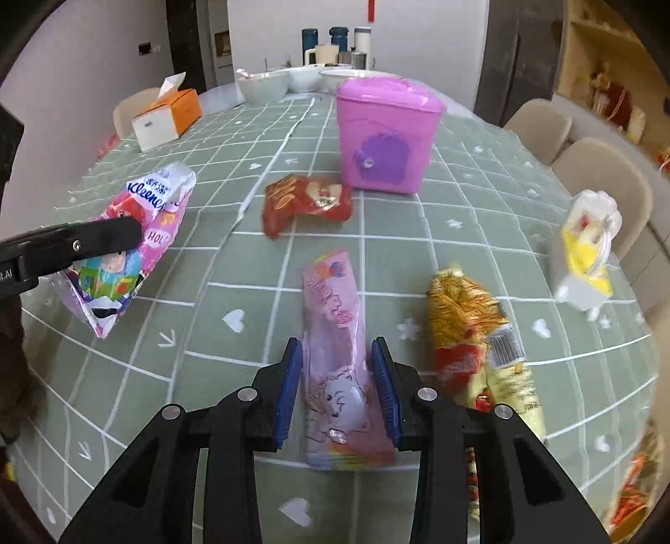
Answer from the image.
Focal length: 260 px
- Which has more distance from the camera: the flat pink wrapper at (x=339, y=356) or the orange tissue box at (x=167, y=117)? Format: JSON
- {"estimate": "orange tissue box"}
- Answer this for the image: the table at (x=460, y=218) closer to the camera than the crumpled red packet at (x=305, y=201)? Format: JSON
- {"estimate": false}
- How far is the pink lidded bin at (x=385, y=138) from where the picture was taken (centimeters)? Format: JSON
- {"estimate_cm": 16.6}
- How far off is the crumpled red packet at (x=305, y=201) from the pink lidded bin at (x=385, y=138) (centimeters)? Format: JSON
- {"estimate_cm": 7.6}
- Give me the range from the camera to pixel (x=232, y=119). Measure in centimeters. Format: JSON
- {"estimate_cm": 37.4}
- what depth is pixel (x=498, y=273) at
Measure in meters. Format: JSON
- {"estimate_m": 0.160}
